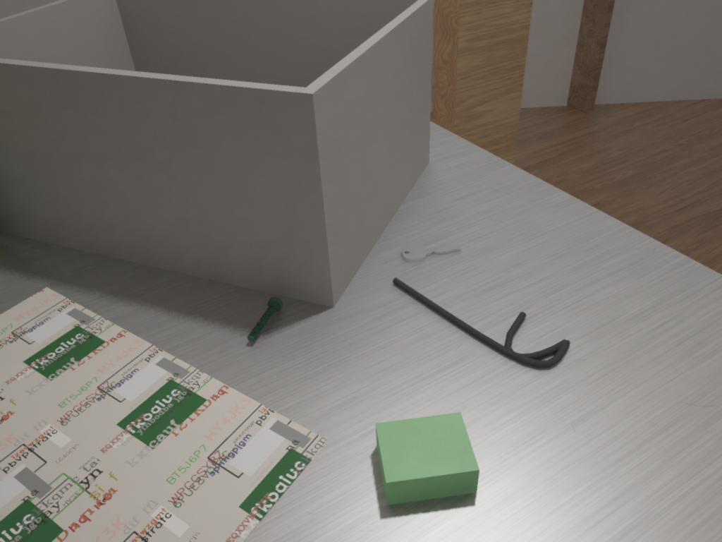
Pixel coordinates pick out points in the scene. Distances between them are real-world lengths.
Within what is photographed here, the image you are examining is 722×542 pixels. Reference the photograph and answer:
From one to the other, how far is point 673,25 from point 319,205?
2993mm

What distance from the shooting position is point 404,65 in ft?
1.663

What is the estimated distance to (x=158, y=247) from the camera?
49.7 centimetres

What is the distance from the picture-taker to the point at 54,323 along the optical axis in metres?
0.459

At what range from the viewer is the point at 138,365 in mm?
417

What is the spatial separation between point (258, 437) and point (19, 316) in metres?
0.243

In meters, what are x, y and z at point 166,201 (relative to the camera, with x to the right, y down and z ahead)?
(-0.152, -0.054, 0.460)

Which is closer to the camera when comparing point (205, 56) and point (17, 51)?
point (17, 51)

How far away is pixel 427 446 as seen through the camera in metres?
0.327

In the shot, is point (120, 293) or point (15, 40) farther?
point (15, 40)

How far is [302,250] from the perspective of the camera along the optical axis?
0.435 meters

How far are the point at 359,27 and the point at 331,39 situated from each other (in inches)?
1.38

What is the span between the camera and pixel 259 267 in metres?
0.464

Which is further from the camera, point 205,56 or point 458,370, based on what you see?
point 205,56

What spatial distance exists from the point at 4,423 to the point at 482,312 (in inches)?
13.26

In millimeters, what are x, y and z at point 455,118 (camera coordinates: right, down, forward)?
(305, -491, 1891)

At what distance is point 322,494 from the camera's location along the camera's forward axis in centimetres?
32.9
